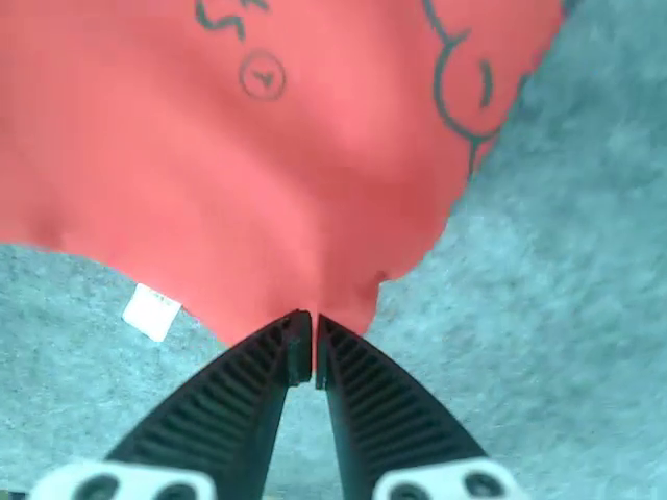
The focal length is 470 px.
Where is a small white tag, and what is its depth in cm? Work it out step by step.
Position in the image: (152, 310)
Edge pixels: (128, 302), (171, 324)
Span in the image = √((171 - 128)² + (324 - 302)²) = 48 px
Actual span ≈ 1.9 cm
Depth = focal length · actual span / span in the image = 470 · 1.9 / 48 = 18.6 cm
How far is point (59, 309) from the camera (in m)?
0.192
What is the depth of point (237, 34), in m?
0.127
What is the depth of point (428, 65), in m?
0.127
